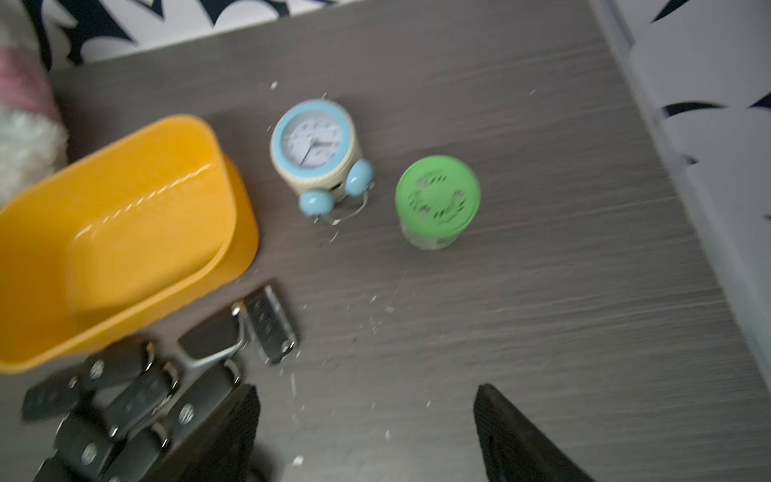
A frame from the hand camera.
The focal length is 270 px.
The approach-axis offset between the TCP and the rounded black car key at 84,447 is 0.080m.
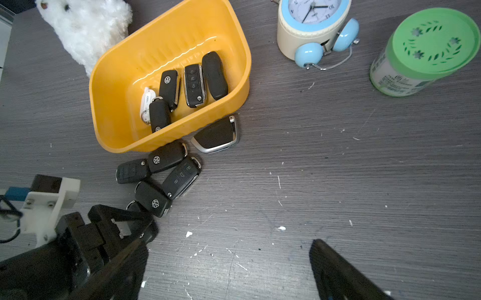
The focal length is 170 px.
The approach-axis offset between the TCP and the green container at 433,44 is 0.127m.
